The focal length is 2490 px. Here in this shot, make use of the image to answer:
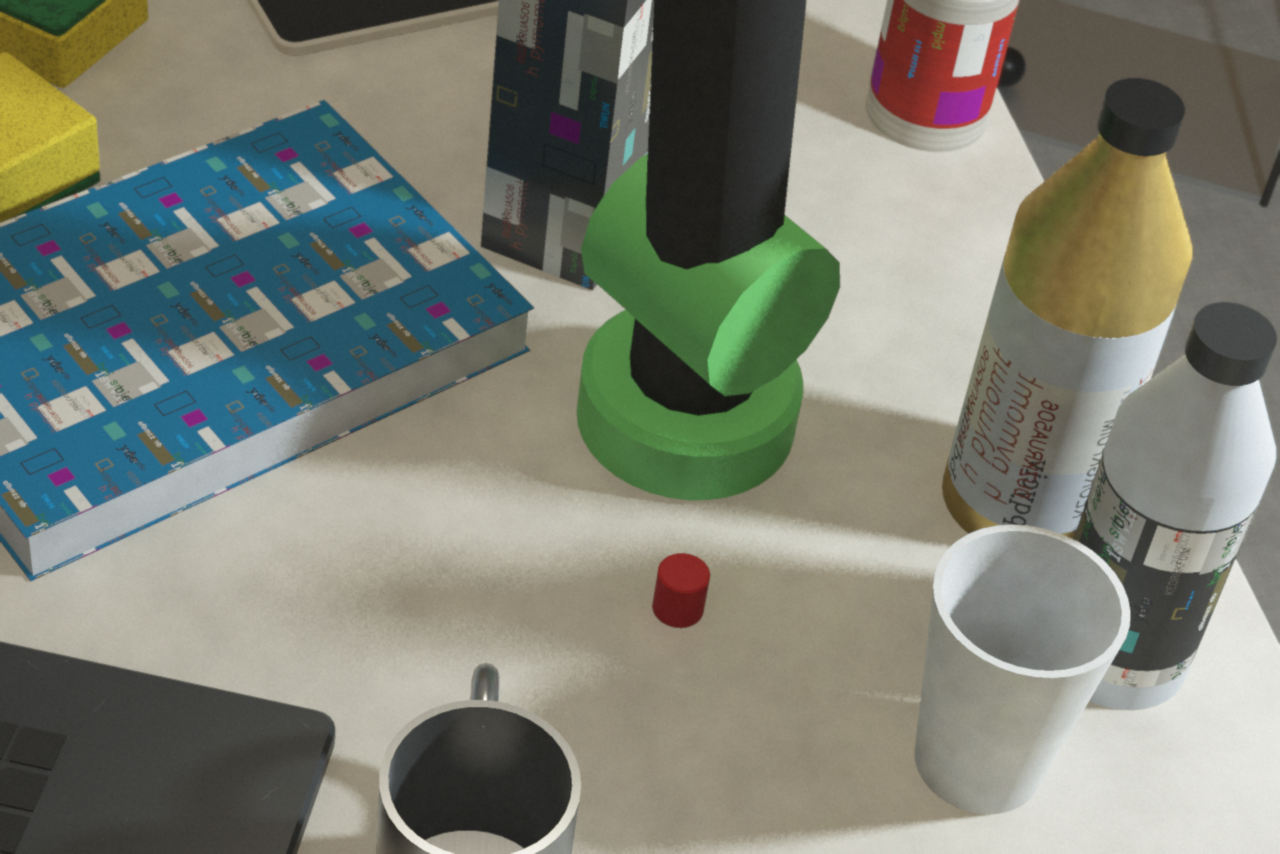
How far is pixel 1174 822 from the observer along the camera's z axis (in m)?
0.965

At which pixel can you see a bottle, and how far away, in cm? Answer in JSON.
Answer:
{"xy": [1073, 320], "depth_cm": 95.7}

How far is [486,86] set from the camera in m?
1.237

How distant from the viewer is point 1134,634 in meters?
0.968

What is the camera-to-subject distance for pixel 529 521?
1039 mm

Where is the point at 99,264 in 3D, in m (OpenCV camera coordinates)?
(-0.235, -0.071, 1.081)

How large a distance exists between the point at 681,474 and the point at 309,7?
1.193ft

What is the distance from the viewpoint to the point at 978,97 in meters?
1.219

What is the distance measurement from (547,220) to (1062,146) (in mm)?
1568

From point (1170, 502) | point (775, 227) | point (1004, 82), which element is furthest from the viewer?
point (1004, 82)

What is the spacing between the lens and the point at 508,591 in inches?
39.83

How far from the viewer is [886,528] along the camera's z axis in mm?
1057

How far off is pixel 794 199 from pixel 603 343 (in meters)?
0.177

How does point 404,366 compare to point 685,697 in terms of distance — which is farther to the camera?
point 404,366

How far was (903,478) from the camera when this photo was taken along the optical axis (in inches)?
42.45

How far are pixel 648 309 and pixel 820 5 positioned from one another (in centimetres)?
36.8

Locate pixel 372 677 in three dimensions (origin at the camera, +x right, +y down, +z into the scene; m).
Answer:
(-0.105, 0.098, 0.974)

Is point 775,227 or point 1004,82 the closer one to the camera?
point 775,227
